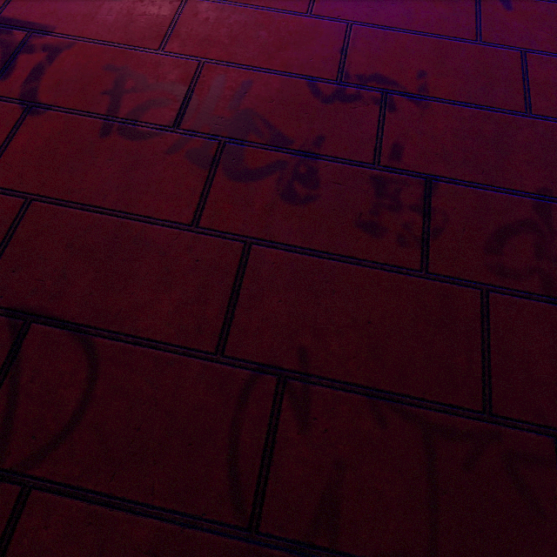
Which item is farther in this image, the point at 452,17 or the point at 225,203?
the point at 452,17

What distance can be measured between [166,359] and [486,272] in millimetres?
1343

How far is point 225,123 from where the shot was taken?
4.57ft

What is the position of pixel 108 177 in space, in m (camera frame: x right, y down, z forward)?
(-0.78, -0.47, 1.28)

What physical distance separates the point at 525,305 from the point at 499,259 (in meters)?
0.21

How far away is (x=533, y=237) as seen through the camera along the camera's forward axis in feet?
4.03

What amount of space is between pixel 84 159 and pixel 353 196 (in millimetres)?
1269

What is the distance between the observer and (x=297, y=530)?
2.92 ft

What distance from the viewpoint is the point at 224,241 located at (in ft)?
3.92

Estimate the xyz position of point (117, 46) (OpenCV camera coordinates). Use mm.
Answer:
(-890, -1286, 1544)

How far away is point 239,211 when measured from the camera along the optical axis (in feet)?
4.07

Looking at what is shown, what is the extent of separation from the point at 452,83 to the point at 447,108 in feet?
0.62

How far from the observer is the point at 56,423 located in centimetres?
97

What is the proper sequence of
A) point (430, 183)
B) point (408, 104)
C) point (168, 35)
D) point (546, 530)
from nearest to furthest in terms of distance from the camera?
point (546, 530) < point (430, 183) < point (408, 104) < point (168, 35)

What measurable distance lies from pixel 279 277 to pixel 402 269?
0.52 metres

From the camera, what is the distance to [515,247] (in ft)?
3.98

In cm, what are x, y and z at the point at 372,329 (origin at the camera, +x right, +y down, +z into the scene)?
(37, 20, 109)

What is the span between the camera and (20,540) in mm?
868

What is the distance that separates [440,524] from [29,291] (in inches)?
67.1

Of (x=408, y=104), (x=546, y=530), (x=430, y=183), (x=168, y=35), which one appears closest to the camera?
(x=546, y=530)

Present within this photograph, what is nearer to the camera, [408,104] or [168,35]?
[408,104]

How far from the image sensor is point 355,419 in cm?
99
